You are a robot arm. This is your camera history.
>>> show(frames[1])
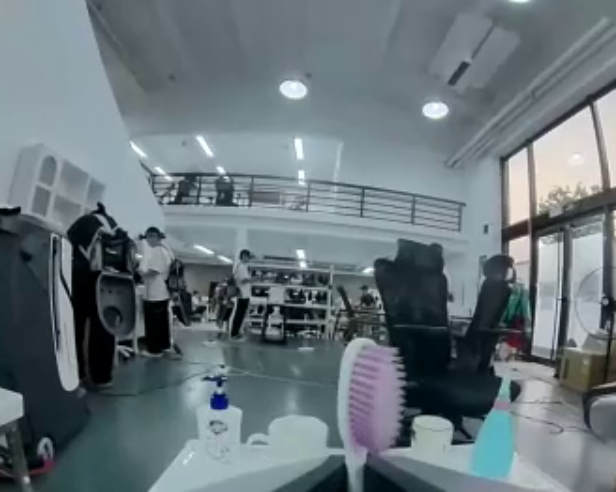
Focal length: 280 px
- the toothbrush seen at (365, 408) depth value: 0.08 metres
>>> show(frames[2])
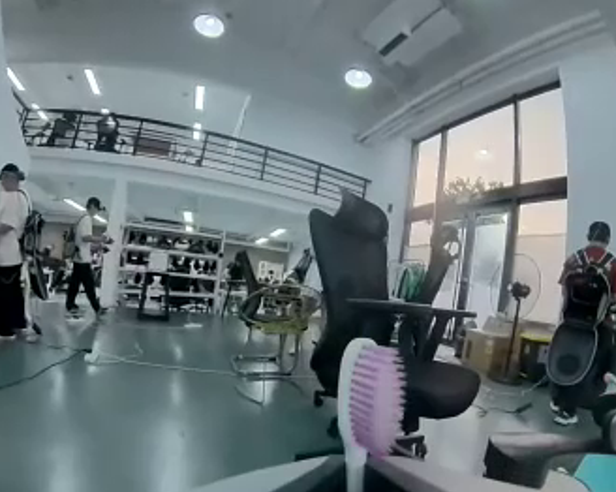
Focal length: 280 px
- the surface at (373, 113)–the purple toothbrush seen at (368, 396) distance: 7.19 metres
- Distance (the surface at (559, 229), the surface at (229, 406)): 4.30 metres
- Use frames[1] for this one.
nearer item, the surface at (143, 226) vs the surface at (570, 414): the surface at (570, 414)
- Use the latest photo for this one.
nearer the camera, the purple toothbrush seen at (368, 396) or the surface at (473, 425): the purple toothbrush seen at (368, 396)
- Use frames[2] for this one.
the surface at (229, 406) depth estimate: 1.45 metres
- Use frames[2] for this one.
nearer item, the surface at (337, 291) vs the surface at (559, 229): the surface at (337, 291)
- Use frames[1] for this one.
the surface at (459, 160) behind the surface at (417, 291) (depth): 4.72 metres
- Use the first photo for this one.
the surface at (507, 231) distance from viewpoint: 4.95 metres
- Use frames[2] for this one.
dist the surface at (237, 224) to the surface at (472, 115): 5.08 metres
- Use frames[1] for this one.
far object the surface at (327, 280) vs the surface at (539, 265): the surface at (327, 280)
